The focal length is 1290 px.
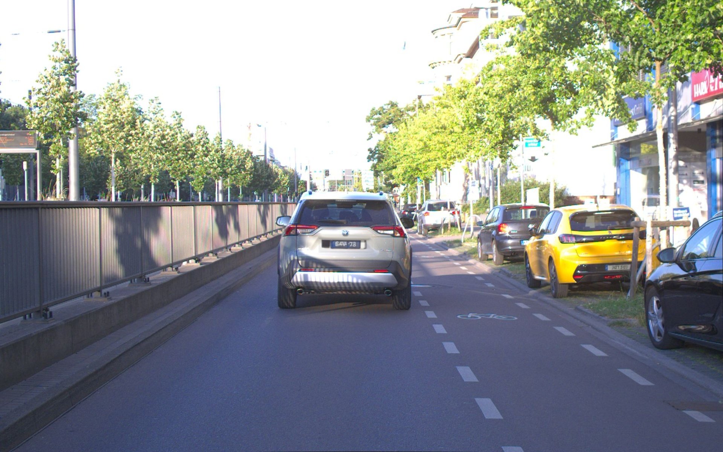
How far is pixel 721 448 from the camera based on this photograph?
8.31m

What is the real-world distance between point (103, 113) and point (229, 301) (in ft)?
109

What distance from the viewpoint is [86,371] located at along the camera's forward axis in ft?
33.7

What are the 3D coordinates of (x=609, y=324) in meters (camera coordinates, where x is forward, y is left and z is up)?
(16.34, -3.17, -1.29)

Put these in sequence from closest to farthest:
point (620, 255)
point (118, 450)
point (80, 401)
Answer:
1. point (118, 450)
2. point (80, 401)
3. point (620, 255)

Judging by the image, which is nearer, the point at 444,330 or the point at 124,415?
the point at 124,415

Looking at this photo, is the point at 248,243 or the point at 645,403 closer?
the point at 645,403

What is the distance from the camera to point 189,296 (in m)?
17.4

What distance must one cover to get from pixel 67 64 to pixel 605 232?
2531 centimetres

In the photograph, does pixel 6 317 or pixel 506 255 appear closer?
pixel 6 317

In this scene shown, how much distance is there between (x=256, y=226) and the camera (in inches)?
1163

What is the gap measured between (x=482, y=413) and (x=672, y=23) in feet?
28.7

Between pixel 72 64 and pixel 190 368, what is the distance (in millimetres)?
31074

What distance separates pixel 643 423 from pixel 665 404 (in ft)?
3.25

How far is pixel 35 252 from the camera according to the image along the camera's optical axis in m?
10.3

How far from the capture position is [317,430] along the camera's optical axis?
867 cm

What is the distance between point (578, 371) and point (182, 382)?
144 inches

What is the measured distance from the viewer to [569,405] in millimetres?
9947

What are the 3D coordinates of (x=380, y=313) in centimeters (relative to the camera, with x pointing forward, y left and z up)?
(1757, -29, -124)

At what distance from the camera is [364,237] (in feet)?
54.8

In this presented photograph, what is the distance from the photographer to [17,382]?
905cm

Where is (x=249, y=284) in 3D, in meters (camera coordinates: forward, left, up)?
(21.88, 1.86, -1.07)

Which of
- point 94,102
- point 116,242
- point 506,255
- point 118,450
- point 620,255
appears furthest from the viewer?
point 94,102
